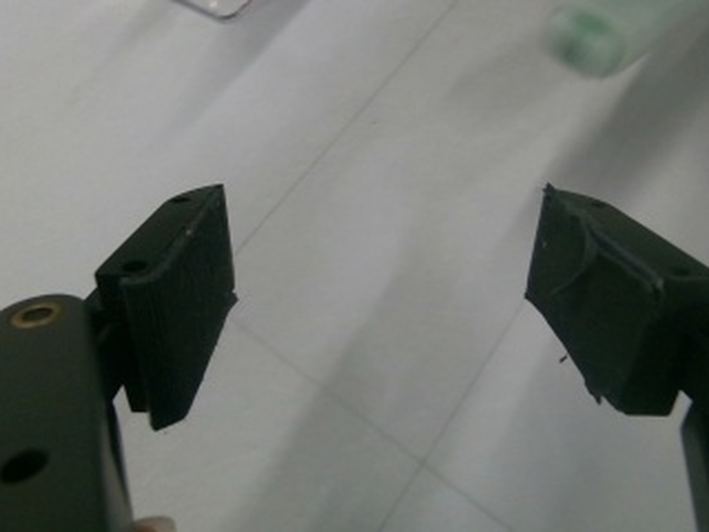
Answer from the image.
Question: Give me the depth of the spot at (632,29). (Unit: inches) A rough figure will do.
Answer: 5 in

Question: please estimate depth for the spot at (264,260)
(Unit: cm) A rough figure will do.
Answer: 17 cm

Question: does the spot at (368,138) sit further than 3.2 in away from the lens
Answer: yes

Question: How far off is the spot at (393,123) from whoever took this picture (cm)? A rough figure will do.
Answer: 19 cm

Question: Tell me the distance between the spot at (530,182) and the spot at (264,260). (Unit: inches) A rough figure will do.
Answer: 4 in

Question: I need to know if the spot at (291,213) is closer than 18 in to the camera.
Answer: yes

